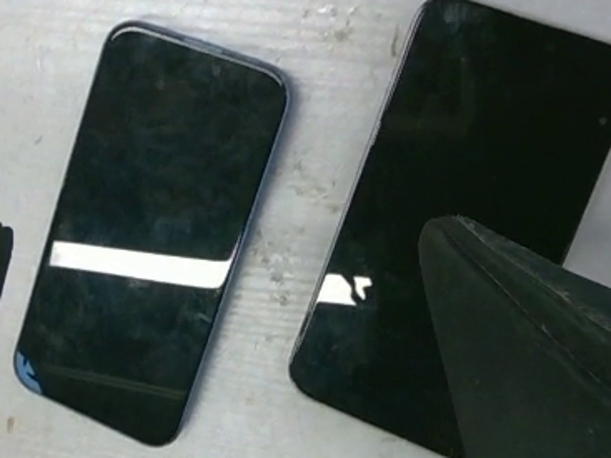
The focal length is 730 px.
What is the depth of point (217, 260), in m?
0.254
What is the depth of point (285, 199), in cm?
25.7
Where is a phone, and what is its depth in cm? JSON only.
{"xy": [187, 102], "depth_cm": 25.4}
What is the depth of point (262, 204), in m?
0.259
